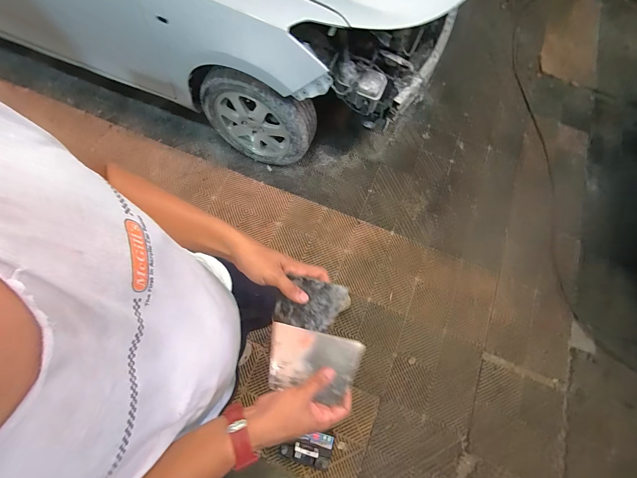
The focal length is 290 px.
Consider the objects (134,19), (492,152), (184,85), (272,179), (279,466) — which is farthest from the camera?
(492,152)

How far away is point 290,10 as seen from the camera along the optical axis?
958 mm

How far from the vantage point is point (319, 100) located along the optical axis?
1.533 meters

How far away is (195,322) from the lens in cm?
35.6

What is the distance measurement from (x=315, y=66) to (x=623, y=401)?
2042 mm

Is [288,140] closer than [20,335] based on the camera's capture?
No

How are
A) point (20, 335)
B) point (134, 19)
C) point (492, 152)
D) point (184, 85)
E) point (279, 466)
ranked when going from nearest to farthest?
point (20, 335), point (134, 19), point (279, 466), point (184, 85), point (492, 152)

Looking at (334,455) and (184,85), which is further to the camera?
(184,85)

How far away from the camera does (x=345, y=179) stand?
5.637ft

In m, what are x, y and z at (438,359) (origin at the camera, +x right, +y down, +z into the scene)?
(0.583, 0.587, 1.405)

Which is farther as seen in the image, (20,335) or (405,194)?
(405,194)

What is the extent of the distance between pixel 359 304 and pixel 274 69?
1116mm

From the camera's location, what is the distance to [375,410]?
4.343ft

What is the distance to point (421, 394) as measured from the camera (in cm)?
135.2

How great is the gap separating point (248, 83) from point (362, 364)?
1347 millimetres

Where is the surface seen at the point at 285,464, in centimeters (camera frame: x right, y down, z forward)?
(-14.4, 97.5, 125.0)

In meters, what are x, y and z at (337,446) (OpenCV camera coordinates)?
(0.083, 0.895, 1.248)

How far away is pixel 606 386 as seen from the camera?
1.398 metres

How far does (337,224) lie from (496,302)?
0.923 meters

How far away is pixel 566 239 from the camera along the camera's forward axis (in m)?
1.627

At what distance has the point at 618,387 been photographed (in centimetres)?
138.7

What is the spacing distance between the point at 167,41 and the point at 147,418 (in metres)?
1.370

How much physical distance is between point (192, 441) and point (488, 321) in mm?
1519
